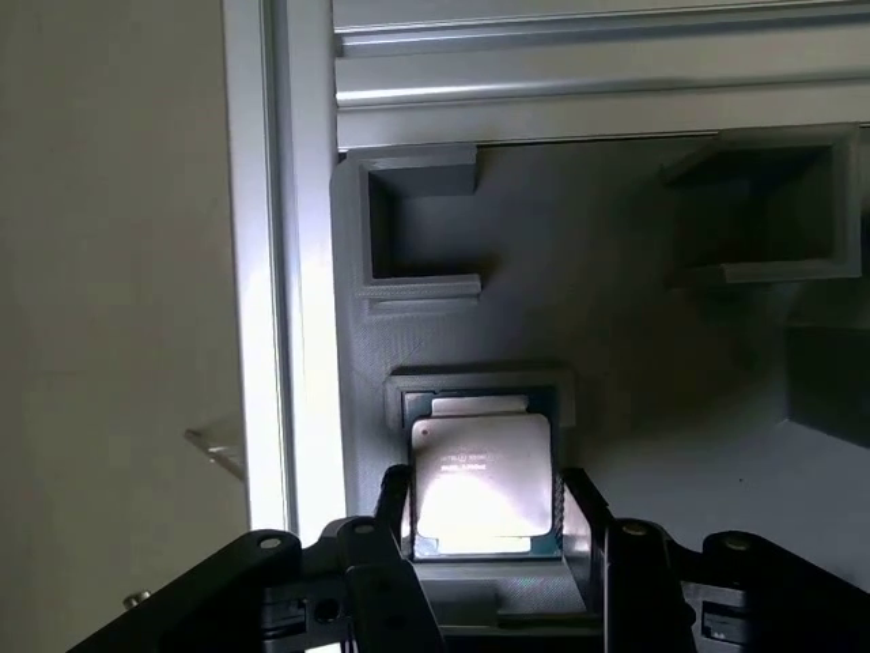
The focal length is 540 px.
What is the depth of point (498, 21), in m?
0.17
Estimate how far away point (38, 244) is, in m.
1.03
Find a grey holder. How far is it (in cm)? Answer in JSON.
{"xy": [768, 207], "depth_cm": 16.2}
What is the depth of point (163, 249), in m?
1.02
